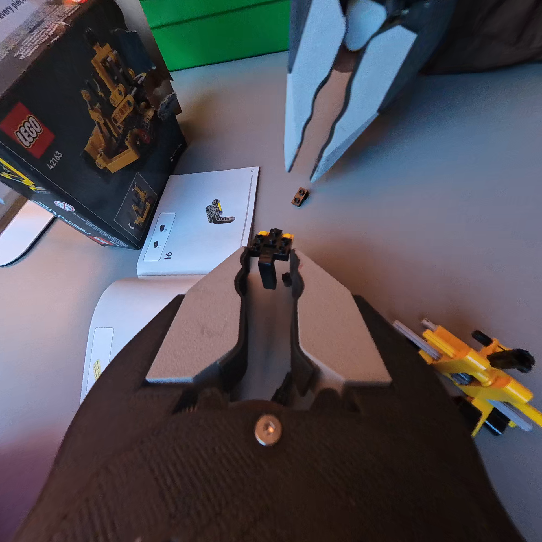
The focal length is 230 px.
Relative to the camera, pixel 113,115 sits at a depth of 6.9 in.
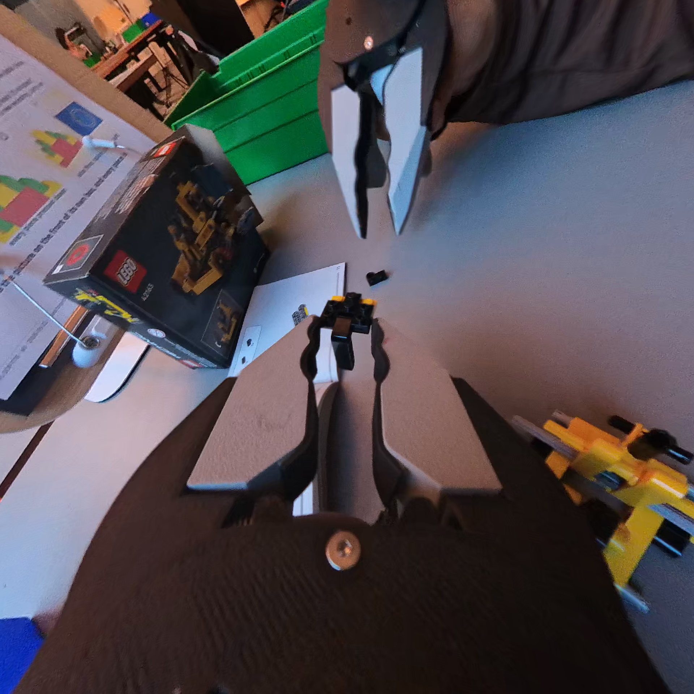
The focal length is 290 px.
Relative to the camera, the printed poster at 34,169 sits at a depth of 9.5 in.
